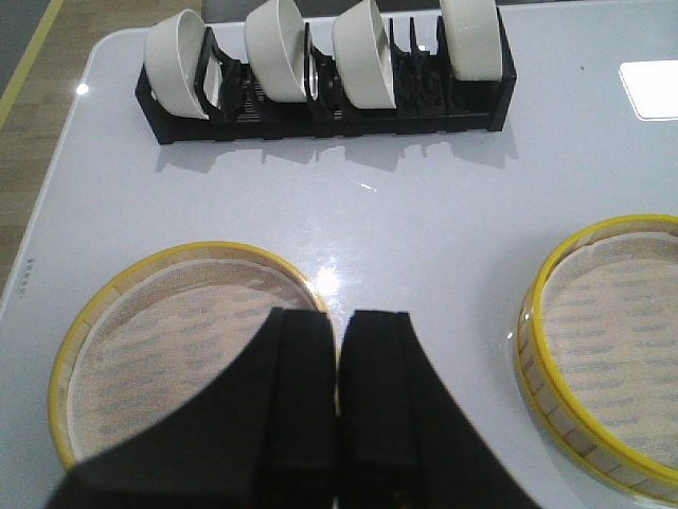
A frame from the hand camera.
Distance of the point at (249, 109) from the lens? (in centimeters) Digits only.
61.7
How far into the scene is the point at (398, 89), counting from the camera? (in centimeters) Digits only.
60.3
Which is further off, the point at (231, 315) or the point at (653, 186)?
point at (653, 186)
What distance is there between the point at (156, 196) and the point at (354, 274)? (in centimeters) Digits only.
24.1
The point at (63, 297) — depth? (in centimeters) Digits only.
51.3
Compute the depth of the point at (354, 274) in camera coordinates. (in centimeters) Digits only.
50.9
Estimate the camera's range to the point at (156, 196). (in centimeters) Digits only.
57.6
